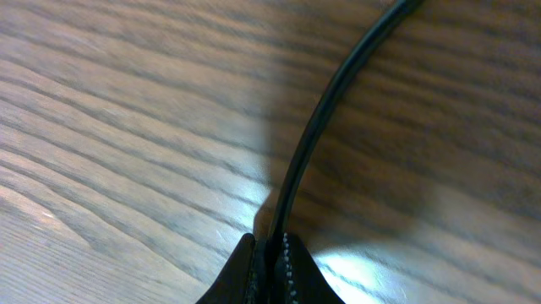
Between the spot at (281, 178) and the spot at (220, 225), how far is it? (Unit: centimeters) 3.2 cm
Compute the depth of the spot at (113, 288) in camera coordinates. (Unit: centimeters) 13.1 cm
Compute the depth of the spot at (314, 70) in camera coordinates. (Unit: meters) 0.078 m
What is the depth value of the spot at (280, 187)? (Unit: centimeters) 9.1 cm
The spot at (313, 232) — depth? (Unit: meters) 0.092 m
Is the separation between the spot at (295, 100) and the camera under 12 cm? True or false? true
